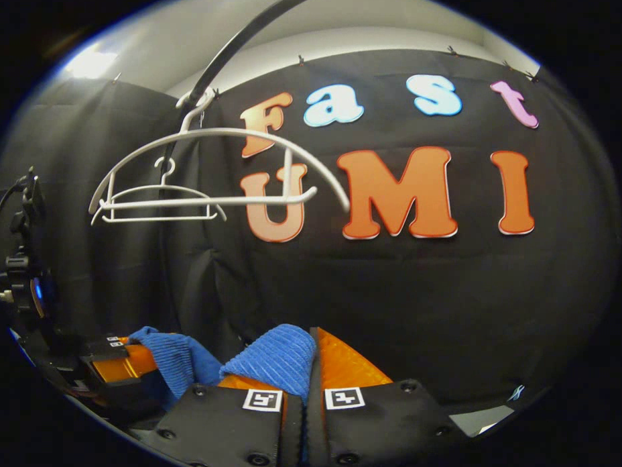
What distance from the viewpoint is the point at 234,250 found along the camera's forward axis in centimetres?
98.5

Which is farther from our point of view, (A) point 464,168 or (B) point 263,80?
(B) point 263,80

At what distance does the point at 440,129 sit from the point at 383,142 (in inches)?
9.16

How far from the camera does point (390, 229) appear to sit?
2.250 feet

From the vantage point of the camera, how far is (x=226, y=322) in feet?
3.368

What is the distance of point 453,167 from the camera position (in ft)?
1.895

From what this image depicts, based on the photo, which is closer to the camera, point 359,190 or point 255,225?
point 359,190

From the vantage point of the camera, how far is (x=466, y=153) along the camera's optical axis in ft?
1.798

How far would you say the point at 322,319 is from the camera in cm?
80.3

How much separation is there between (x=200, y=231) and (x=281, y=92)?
2.942ft

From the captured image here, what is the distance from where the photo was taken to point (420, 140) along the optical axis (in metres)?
0.617

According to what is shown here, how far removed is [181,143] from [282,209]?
0.628 meters

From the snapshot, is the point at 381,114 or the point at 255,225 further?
the point at 255,225

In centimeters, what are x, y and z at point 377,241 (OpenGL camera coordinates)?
(22.6, -2.9, -70.5)

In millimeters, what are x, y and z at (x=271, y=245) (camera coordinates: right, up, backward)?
(-167, -59, -886)

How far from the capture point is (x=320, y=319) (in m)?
0.807

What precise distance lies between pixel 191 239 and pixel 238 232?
26.0 centimetres

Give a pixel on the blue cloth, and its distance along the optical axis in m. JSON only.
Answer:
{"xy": [273, 357], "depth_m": 0.096}
